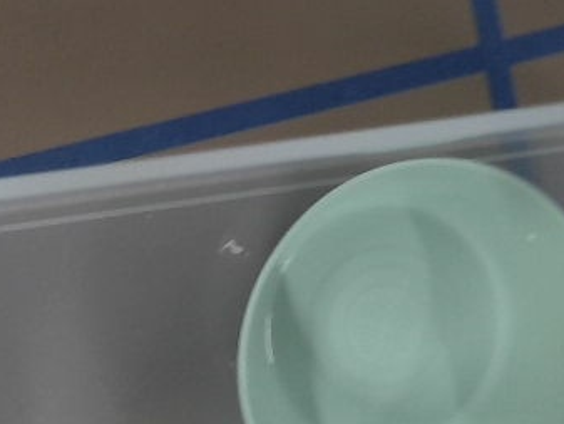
In the real scene, point column 315, row 36 and point column 37, row 79 are separated by 10 cm, point to point.
Along the camera's viewing axis, point column 315, row 36 is 27 cm out.
Point column 466, row 275 has a depth from the camera of 28 cm.
Relative to the camera, point column 549, row 334 sits at a depth of 28 cm.
The distance from the camera to point column 539, row 205 is 27 cm.
